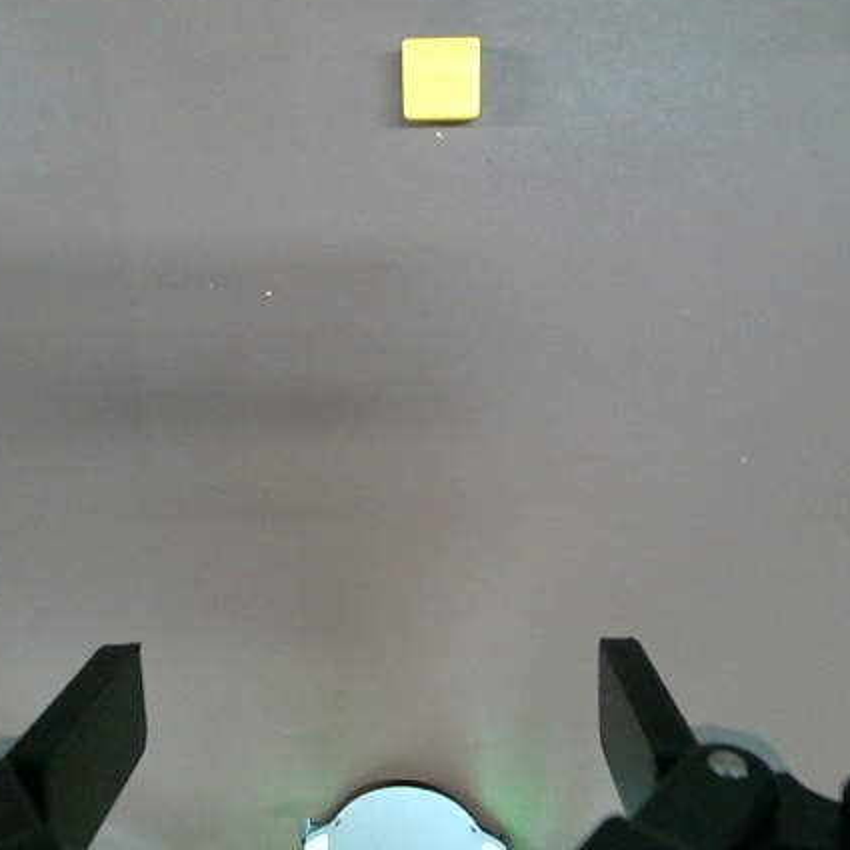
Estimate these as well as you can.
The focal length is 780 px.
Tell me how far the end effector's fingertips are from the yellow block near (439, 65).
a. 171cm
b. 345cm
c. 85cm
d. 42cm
d
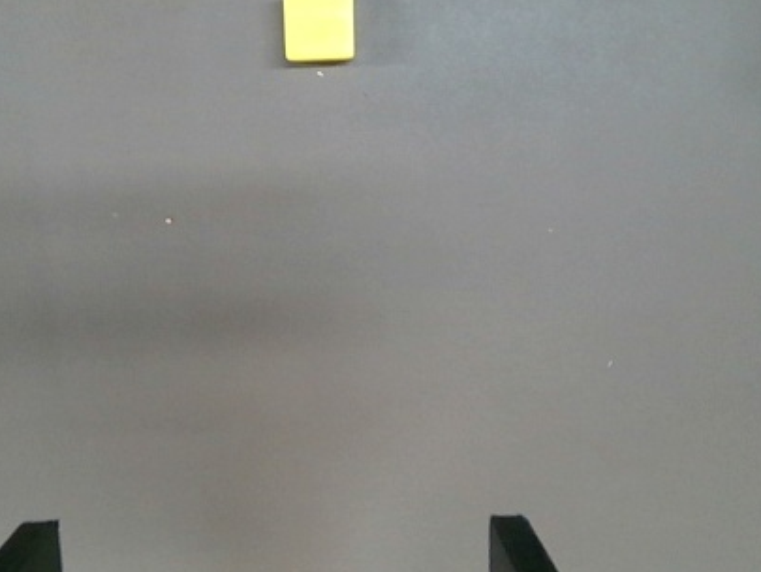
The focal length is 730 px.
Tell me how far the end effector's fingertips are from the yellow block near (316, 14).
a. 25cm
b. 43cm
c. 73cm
b
